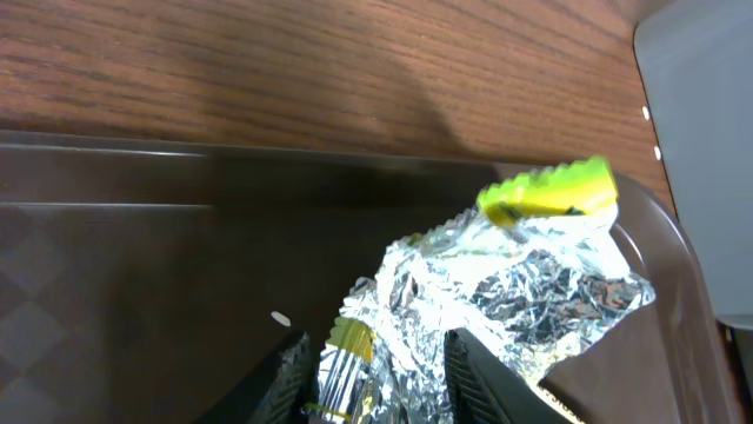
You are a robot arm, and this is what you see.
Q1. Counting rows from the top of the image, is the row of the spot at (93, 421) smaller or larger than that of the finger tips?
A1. Larger

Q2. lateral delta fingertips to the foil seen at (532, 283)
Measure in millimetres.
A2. Right 41 mm

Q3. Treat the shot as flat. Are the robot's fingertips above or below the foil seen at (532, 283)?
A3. Below

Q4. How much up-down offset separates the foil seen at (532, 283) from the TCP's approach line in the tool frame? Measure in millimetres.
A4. Up 12 mm

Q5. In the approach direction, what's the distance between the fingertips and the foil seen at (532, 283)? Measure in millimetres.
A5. 10 mm

